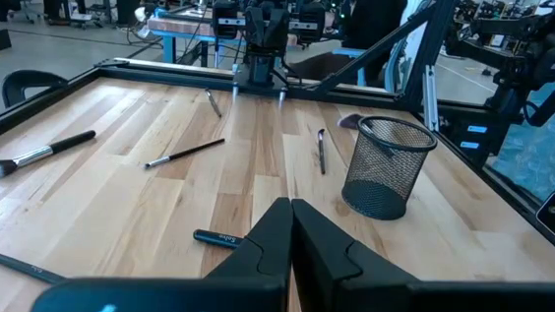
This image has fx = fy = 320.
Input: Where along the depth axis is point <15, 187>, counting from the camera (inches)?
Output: 13.4in.
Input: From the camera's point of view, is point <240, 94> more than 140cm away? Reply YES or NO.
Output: NO.
